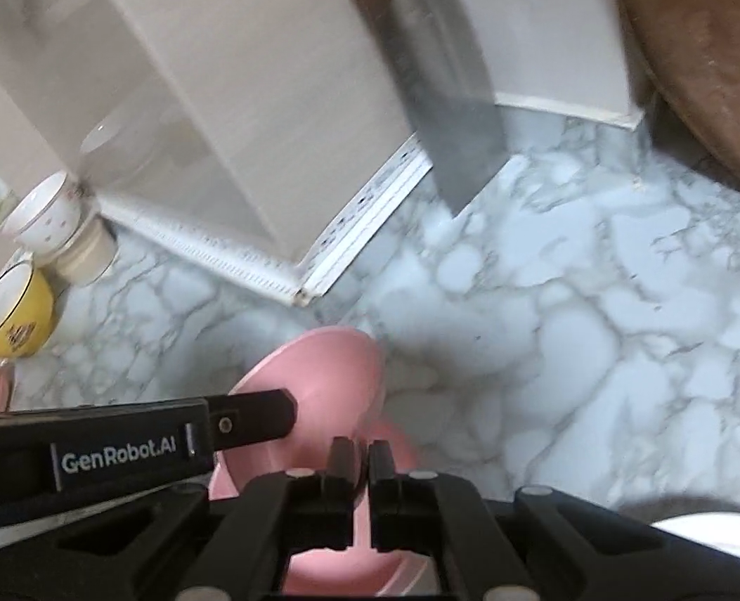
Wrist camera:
### In terms of distance from the camera, does the spot at pixel (293, 72) exceed the spot at pixel (498, 40)? (Y/N)
N

### Quick one: the spot at pixel (119, 87) or the spot at pixel (13, 434), which is farther out from the camera?
spot at pixel (119, 87)

### What is the depth value of the spot at pixel (340, 339)? (in mm) Number only.
177

### Determine the distance from the spot at pixel (683, 288) to the spot at pixel (413, 393). (in mm) Number only.
207

### Looking at this photo, what's the depth of the spot at pixel (683, 288)? (in mm) Number only.
322

### camera to the spot at pixel (413, 393) distance pls
(in mm) Number only.
351

